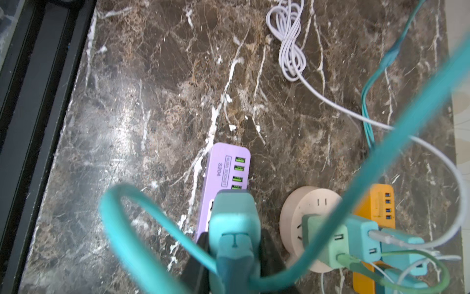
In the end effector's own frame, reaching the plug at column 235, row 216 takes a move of 0.001 m to the right, 0.021 m up and 0.003 m back.
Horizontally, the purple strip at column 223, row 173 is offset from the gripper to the left.
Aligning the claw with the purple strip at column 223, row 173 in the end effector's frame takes 0.011 m to the left and 0.025 m down.
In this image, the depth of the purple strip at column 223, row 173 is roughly 0.190 m.
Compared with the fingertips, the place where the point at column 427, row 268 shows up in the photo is lower.
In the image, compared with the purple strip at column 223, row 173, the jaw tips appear lower.
